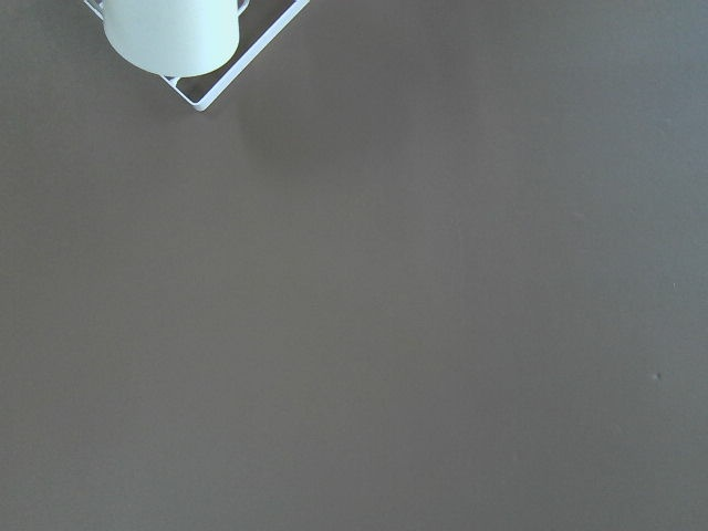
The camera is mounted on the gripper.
What's the range from the camera to the point at (689, 299)? 394 millimetres or so.
How far apart are the point at (261, 336) and the point at (386, 513) in real space, point to point? The distance is about 163 millimetres.
From where this photo was taken, how far away is the point at (261, 336)? The point at (261, 336) sits about 390 millimetres away.
Estimate depth: the point at (386, 513). Depth: 387 millimetres.
What's the depth to the point at (581, 99)? The depth is 397 millimetres.
How far is the point at (100, 31) from me, looking through this camera? Somewhere near 395 millimetres.
